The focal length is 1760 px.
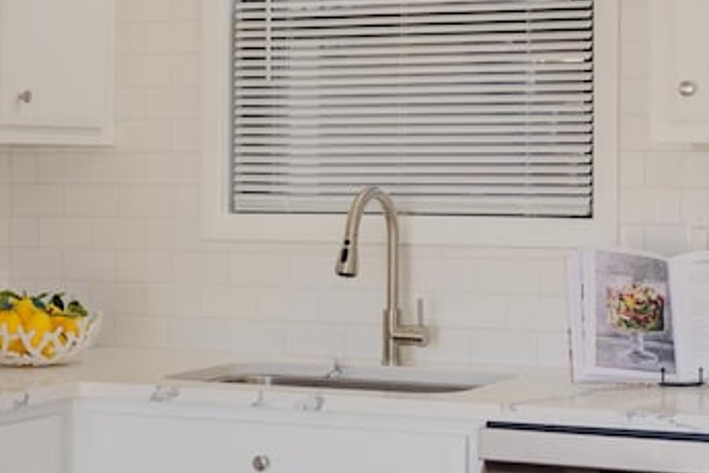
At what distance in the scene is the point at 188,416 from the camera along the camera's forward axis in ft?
12.6

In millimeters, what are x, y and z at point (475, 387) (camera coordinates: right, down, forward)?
(278, 346, 4049)

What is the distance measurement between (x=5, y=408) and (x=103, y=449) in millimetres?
313

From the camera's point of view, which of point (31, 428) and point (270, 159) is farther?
point (270, 159)

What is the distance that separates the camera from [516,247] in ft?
13.7

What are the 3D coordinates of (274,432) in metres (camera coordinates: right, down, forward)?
(-0.17, 0.41, 3.74)

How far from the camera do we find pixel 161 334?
4602mm

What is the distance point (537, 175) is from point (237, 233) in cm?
81

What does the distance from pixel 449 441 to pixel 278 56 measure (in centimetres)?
133

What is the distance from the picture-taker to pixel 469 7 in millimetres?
4265

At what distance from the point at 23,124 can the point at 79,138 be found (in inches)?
10.3

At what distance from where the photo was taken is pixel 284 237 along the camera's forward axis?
445 cm

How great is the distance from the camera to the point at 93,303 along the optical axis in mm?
4685

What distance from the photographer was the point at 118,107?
4630mm

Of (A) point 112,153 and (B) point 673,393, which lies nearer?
(B) point 673,393

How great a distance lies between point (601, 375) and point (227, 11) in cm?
143

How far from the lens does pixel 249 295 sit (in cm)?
450

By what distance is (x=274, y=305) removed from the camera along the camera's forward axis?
176 inches

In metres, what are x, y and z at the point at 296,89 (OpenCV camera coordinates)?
(-0.15, -0.37, 4.47)

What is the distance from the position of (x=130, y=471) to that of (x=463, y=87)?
1219 millimetres

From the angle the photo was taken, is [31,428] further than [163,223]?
No
